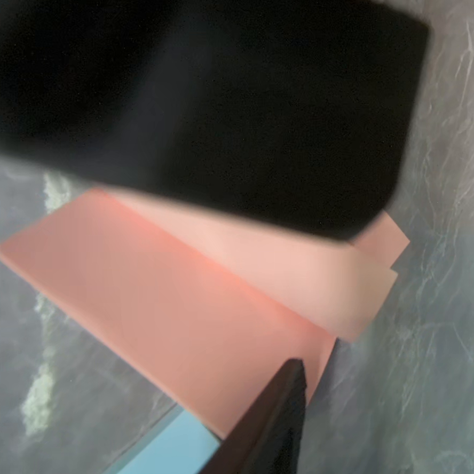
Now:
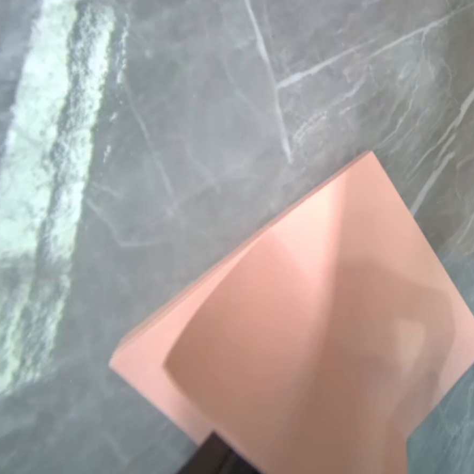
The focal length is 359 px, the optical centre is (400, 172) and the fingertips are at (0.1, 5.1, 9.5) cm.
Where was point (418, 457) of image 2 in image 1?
[367, 364]
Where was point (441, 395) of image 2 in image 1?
[381, 302]
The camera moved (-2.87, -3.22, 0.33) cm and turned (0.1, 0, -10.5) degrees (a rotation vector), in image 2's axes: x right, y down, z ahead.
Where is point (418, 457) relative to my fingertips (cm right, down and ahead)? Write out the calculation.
Match in image 1: (367, 364)
Lens distortion: small
With the camera's turn undone = (367, 364) rotated by (-0.1, 0, 10.5) degrees = (332, 356)
Disparity in y = 356 - 457 = -101 px
Pixels from centre = 356 - 172 = 184 px
Depth = (focal length * move down - pixels from centre * move ahead) / disparity = (359 * (-3.22) - 184 * 0.33) / (-101) = (-1155.98 - 60.72) / (-101) = -1216.7 / (-101) = 12.0 cm
Right of the camera ~ 0.6 cm
Down from the camera ~ 8.9 cm
From the fingertips = (right, down, depth) - fingertips = (0.6, 8.9, 12.0) - (0.1, 5.1, 9.5) = (0.5, 3.8, 2.5) cm
Between the fingers? no
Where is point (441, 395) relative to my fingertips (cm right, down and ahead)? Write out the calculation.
Match in image 1: (381, 302)
Lens distortion: small
With the camera's turn undone = (381, 302) rotated by (-0.1, 0, 10.5) degrees = (358, 297)
Disparity in y = 297 - 395 = -98 px
Pixels from centre = 297 - 172 = 125 px
Depth = (focal length * move down - pixels from centre * move ahead) / disparity = (359 * (-3.22) - 125 * 0.33) / (-98) = (-1155.98 - 41.25) / (-98) = -1197.23 / (-98) = 12.2 cm
Right of the camera ~ 1.4 cm
Down from the camera ~ 7.1 cm
From the fingertips = (right, down, depth) - fingertips = (1.4, 7.1, 12.2) - (0.1, 5.1, 9.5) = (1.3, 2.0, 2.7) cm
Between the fingers? no
